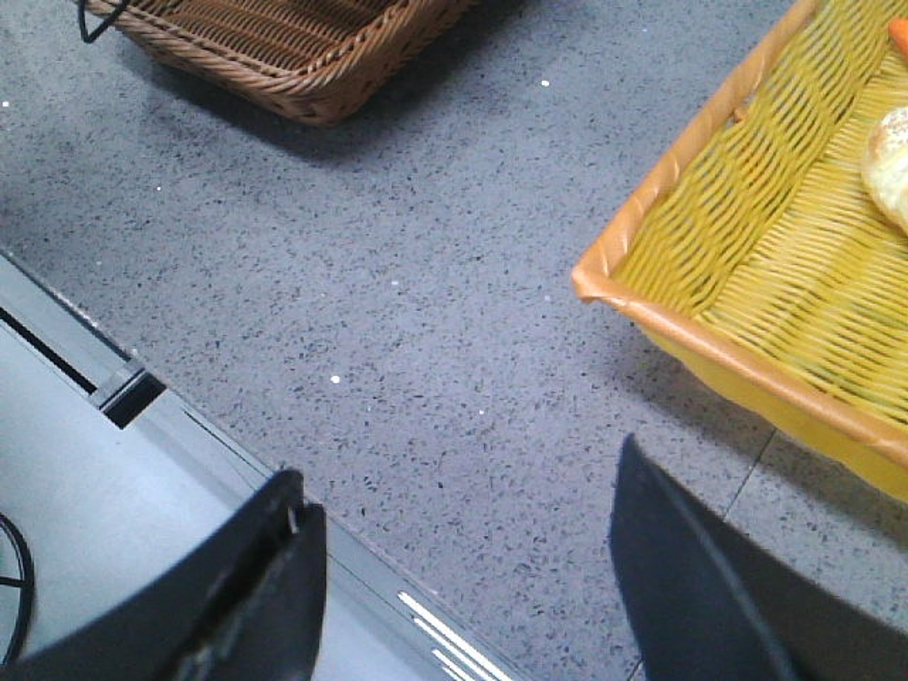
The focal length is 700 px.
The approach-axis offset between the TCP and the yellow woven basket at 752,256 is 23.5 cm.
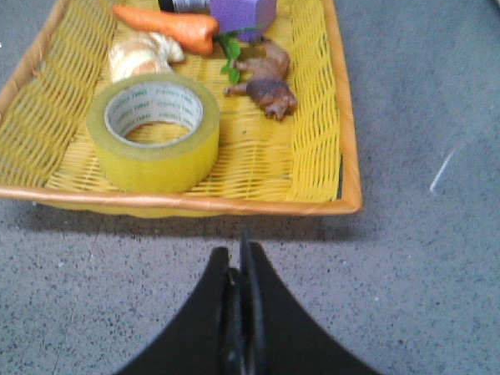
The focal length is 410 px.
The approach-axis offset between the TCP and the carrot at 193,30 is 38.6 cm.
